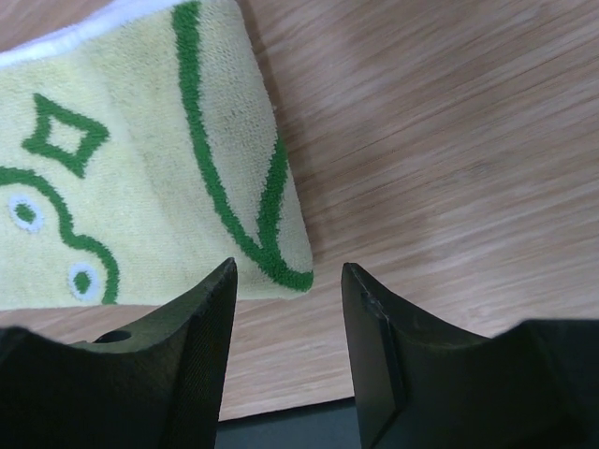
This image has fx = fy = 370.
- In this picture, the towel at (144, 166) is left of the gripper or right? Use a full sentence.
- Relative to the end effector, the towel falls on the left.
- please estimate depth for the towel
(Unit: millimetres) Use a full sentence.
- Along the camera's viewing axis, the towel is 155 millimeters out.
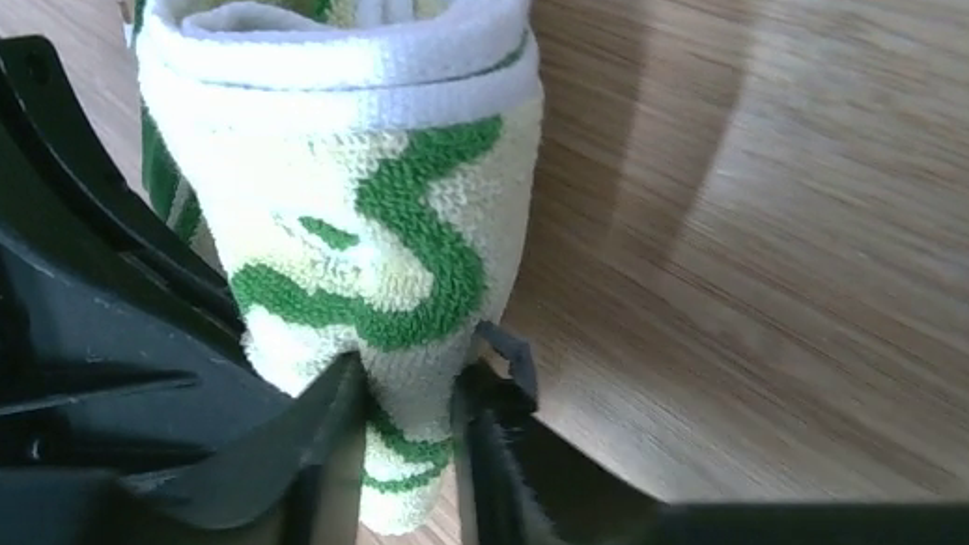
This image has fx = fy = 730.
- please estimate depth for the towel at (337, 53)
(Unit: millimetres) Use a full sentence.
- Along the camera's viewing axis, the towel is 94 millimeters out.
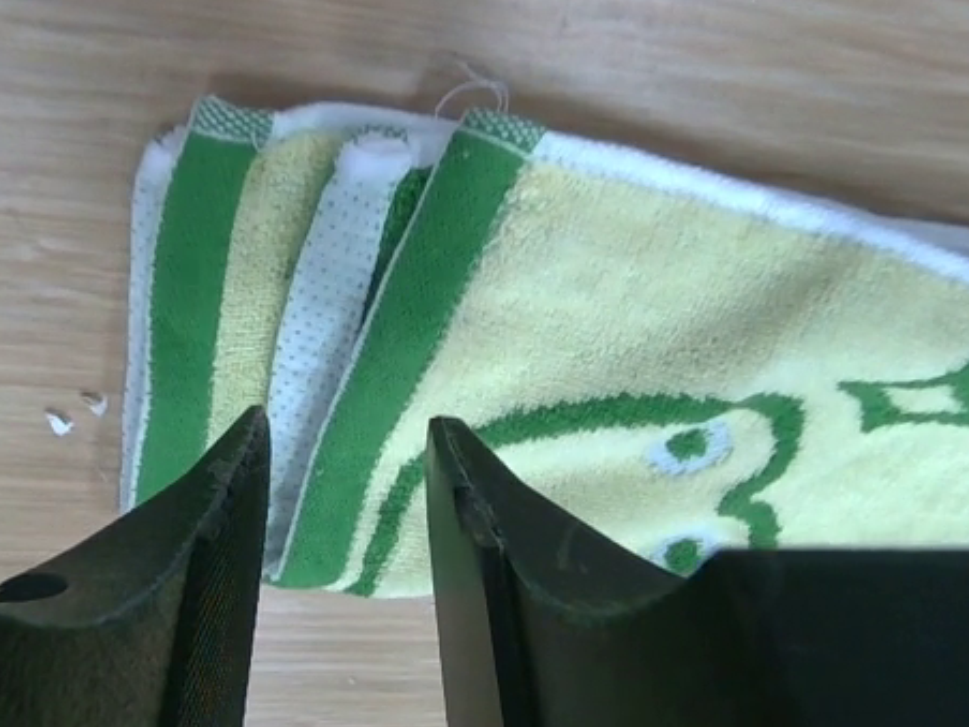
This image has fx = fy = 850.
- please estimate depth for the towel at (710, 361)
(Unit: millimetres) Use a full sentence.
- Along the camera's viewing axis, the towel at (710, 361) is 181 millimeters out.
